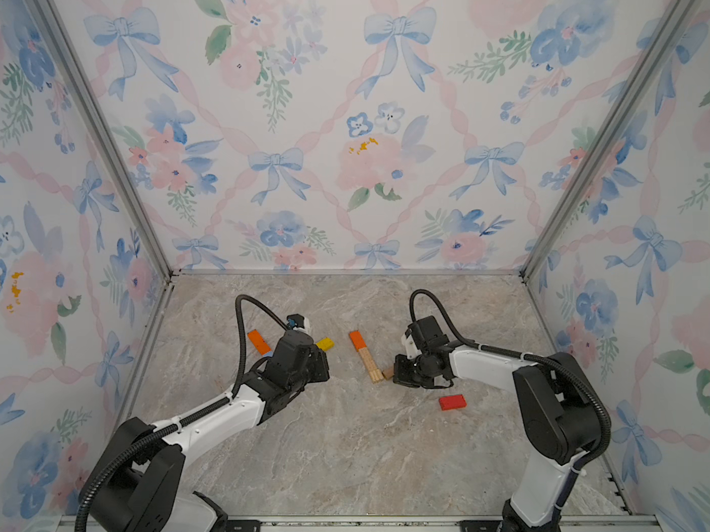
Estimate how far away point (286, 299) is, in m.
1.166
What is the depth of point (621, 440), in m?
0.879
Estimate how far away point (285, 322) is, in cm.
77.1
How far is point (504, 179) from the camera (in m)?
1.021
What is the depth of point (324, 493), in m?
0.819
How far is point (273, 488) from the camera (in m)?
0.825
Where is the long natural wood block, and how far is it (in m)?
(372, 367), 1.003 m
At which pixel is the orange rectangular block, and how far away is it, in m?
(359, 342), 1.059 m
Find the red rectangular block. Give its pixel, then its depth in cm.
(453, 402), 94.9 cm
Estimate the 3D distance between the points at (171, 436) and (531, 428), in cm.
48.8
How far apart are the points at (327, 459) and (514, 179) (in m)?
0.872
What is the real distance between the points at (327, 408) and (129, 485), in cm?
54.6
